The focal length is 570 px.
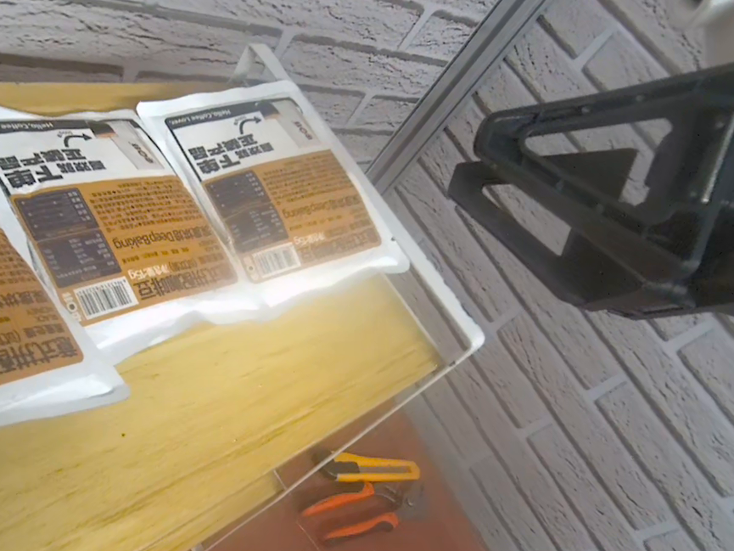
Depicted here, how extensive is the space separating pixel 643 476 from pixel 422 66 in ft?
1.588

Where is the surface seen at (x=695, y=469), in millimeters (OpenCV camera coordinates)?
(319, 190, 662)

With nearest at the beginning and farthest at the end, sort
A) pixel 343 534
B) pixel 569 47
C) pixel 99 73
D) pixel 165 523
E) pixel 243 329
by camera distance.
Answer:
pixel 165 523 < pixel 243 329 < pixel 99 73 < pixel 343 534 < pixel 569 47

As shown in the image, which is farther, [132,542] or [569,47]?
[569,47]

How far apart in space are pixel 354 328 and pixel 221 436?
102mm

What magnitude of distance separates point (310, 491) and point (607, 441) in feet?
1.088

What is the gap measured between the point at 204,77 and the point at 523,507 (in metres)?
0.612

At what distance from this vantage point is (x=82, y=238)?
0.196 metres

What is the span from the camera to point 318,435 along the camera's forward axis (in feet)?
0.765

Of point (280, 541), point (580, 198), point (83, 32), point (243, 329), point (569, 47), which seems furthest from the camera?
point (569, 47)

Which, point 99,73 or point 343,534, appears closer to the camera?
point 99,73

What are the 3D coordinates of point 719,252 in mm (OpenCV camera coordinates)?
(123, -4, 253)

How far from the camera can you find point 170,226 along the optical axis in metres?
0.229

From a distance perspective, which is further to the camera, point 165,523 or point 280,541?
point 280,541

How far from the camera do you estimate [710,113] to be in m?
0.253

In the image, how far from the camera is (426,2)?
0.633 metres

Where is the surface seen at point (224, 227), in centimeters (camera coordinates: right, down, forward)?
(-6.5, -2.0, 25.5)

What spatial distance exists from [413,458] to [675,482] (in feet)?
0.881

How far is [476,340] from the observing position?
29.9 centimetres

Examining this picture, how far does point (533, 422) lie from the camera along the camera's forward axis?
75.2cm

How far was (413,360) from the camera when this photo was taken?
0.996 feet

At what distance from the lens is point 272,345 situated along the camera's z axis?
24.8 centimetres

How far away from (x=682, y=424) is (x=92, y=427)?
25.31 inches
